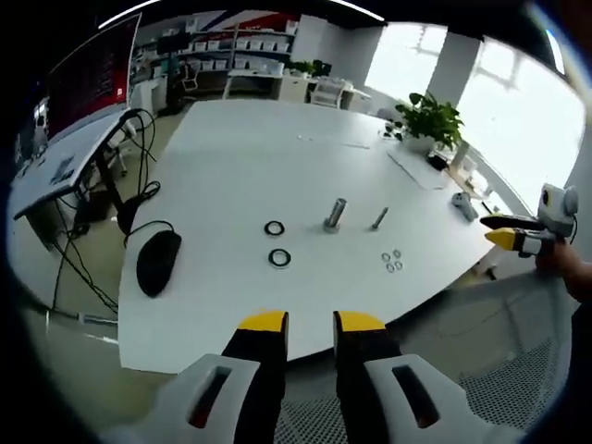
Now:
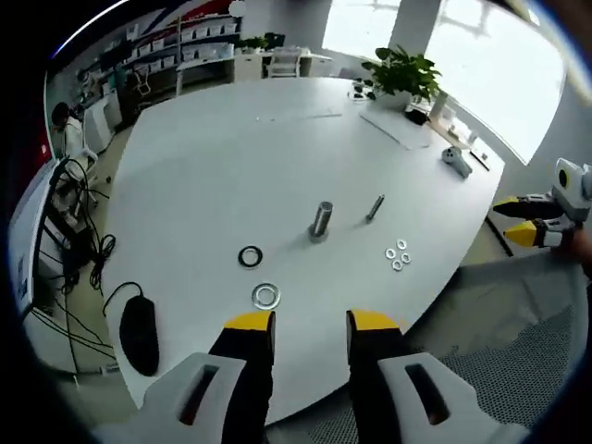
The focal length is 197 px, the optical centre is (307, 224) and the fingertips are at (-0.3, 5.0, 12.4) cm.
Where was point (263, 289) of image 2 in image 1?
[279, 253]
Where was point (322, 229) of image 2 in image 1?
[335, 222]
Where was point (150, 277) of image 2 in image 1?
[183, 223]
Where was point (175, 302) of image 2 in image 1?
[199, 246]
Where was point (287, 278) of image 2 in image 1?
[300, 252]
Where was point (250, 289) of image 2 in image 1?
[268, 251]
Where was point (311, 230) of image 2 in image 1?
[326, 222]
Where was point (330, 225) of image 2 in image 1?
[342, 221]
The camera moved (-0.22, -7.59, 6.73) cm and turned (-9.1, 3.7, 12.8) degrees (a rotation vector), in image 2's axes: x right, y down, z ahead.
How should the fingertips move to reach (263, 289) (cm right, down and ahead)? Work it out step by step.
Same point in image 1: (279, 253)
Lens distortion: small
With the camera's turn undone = (279, 253) rotated by (9.1, -3.7, -12.8) degrees = (270, 229)
Shift in y = 229 − 289 = -60 px
Pixels from centre = 229 − 224 = 5 px
Depth = (focal length × move down − pixels from centre × move ahead) / shift = (197 × (-7.59) − 5 × 6.73) / (-60) = (-1495.23 − 33.65) / (-60) = -1528.88 / (-60) = 25.5 cm
Right of the camera ≈ -6.1 cm
Down from the camera ≈ 8.9 cm
From the fingertips = (right, down, depth) − fingertips = (-6.1, 8.9, 25.5) − (-0.3, 5.0, 12.4) = (-5.8, 3.9, 13.1) cm
Is that point where the fingertips would close? no
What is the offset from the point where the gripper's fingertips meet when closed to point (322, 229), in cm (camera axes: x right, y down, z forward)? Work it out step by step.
Same point in image 1: (335, 222)
Lens distortion: small
With the camera's turn undone = (335, 222) rotated by (9.1, -3.7, -12.8) degrees = (318, 186)
Shift in y = 186 − 229 = -43 px
Pixels from centre = 186 − 224 = -38 px
Depth = (focal length × move down − pixels from centre × move ahead) / shift = (197 × (-7.59) − (-38) × 6.73) / (-43) = (-1495.23 − (-255.74)) / (-43) = -1239.49 / (-43) = 28.8 cm
Right of the camera = (x − centre x) × depth / focal length = (322 − 307) × 28.8 / 197 = 2.2 cm
Down from the camera = (y − centre y) × depth / focal length = (229 − 224) × 28.8 / 197 = 0.7 cm
From the fingertips = (right, down, depth) − fingertips = (2.2, 0.7, 28.8) − (-0.3, 5.0, 12.4) = (2.5, -4.3, 16.4) cm
Is that point where the fingertips would close? no
